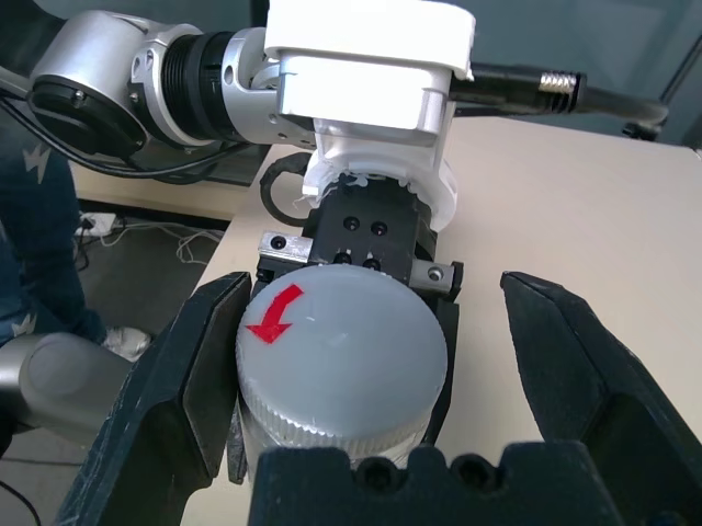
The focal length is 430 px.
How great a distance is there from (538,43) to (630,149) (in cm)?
73.7

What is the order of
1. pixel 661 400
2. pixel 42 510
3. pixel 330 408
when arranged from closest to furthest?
pixel 661 400 < pixel 330 408 < pixel 42 510

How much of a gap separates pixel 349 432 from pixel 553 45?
1460 mm

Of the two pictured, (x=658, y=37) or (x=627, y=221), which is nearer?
(x=627, y=221)

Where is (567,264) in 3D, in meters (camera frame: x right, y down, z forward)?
(0.236, 0.003, 0.454)

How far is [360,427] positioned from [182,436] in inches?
1.40

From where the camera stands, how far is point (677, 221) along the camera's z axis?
533 mm

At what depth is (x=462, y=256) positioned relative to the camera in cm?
44.7

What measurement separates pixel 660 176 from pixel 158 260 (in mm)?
1170

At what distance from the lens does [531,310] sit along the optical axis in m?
0.106

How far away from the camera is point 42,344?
48.3 centimetres

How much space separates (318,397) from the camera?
0.095 metres

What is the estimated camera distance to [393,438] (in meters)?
0.094

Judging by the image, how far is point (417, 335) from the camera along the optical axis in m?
0.108

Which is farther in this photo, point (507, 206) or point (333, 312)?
point (507, 206)

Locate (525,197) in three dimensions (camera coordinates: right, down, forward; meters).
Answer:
(0.227, -0.080, 0.537)

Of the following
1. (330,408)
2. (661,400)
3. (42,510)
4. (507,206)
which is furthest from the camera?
(42,510)

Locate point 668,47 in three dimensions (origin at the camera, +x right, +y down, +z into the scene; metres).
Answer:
(0.948, -0.626, 1.252)

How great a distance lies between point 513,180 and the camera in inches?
22.25

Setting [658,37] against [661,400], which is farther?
[658,37]

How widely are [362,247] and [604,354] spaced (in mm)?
94

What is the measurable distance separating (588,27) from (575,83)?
1.368m

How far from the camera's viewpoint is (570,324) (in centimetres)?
9.0
